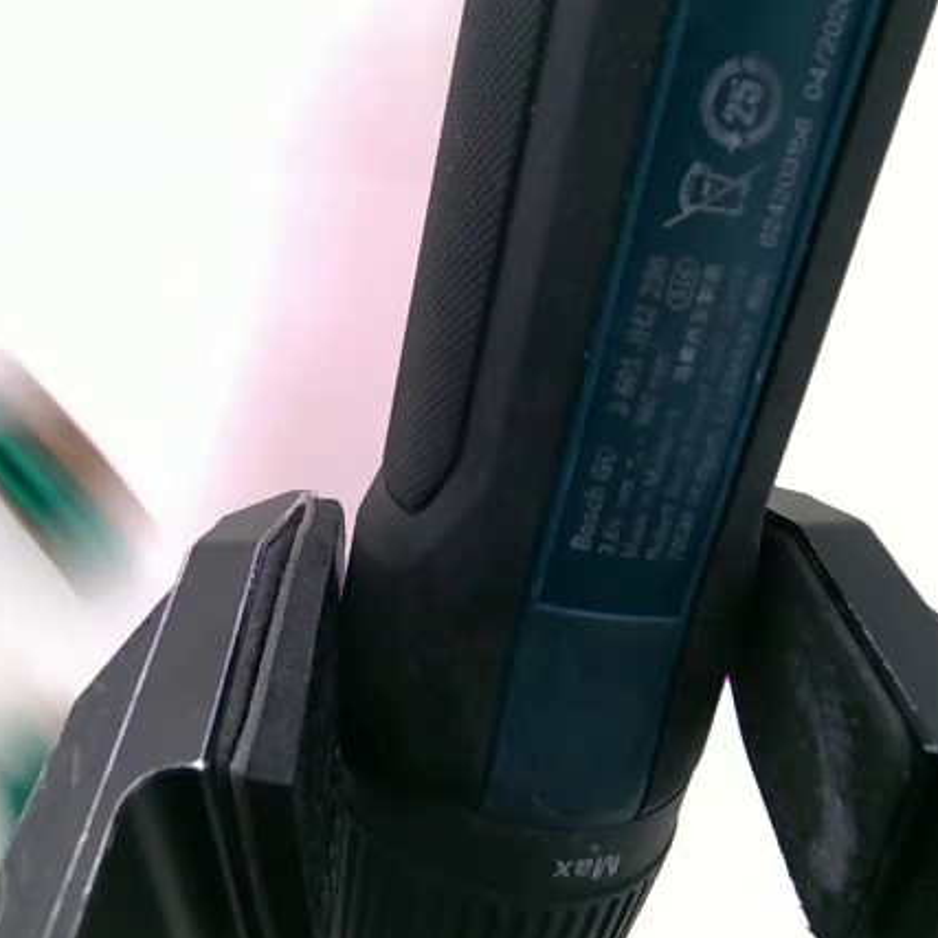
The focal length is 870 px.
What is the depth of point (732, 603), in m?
0.07
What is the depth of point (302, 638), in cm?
6.6
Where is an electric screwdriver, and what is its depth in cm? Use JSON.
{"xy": [675, 97], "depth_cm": 5.8}
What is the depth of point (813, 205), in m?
0.06
